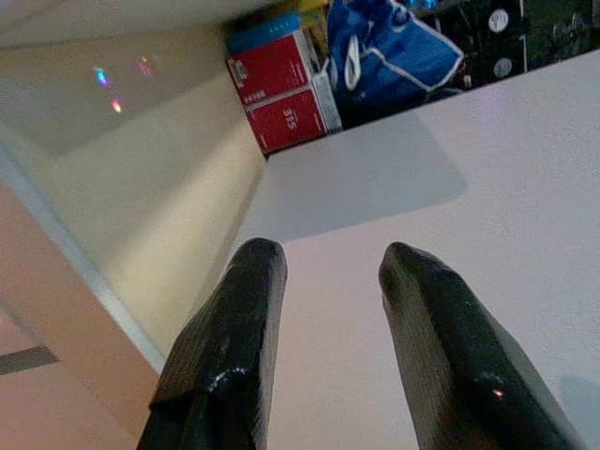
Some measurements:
- Find how much deeper the spot at pixel (128, 137) is than the spot at pixel (569, 343) in this image.
- Around 6.7 in, I think.
- Find how much deeper the spot at pixel (82, 172) is than the spot at pixel (397, 256) in this image.
- Around 8.3 in, I think.
- Find how much deeper the spot at pixel (106, 291) is than the spot at pixel (485, 328) in this image.
- Around 9.1 in, I think.
- I want to know how far the spot at pixel (13, 163) is from the camera.
- The camera is 9.7 in from the spot at pixel (13, 163).
- If you measured straight from the spot at pixel (128, 137) to the spot at pixel (106, 291) with a ruler, what would you get?
- 6.3 in
- How far are the spot at pixel (397, 256) and the spot at pixel (485, 328) from each other?
- Just about 1.2 in.
- How far is the spot at pixel (13, 163) to the spot at pixel (569, 343)?
- roughly 13.8 in
